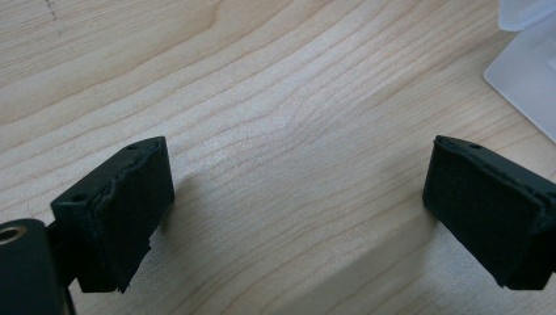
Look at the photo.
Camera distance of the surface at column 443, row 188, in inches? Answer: The camera is 3.1 in from the surface at column 443, row 188.
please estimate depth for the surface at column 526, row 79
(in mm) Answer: About 105 mm from the camera.
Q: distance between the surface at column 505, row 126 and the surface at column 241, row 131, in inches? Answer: ~4.0 in
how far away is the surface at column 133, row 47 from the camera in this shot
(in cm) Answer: It's about 12.4 cm away.
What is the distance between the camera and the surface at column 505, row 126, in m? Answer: It's 0.109 m away.
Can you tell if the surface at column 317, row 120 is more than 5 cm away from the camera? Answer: Yes
